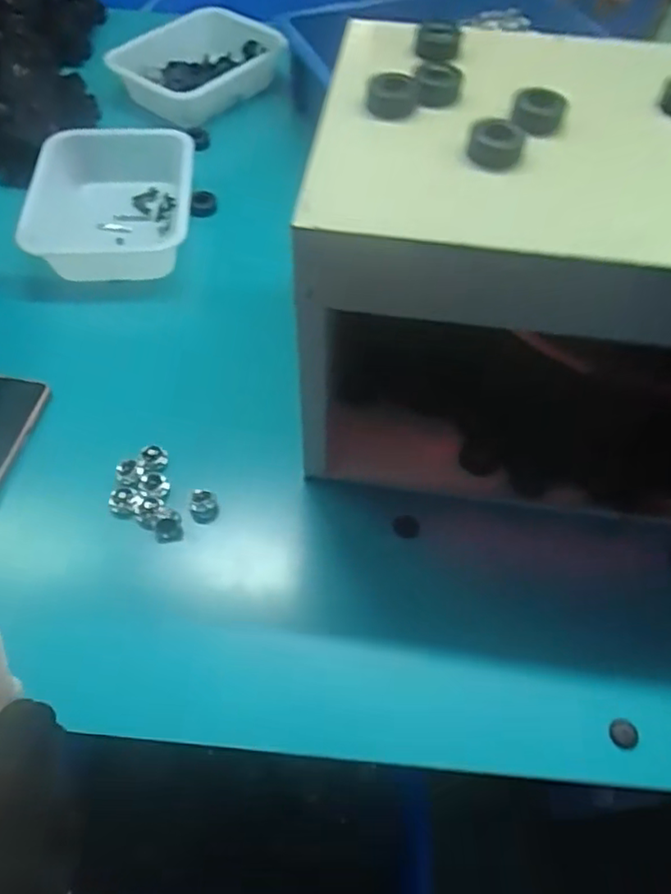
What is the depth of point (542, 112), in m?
0.449
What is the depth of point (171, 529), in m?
0.526
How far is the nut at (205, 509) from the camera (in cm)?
55.0
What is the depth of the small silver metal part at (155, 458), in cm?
57.6
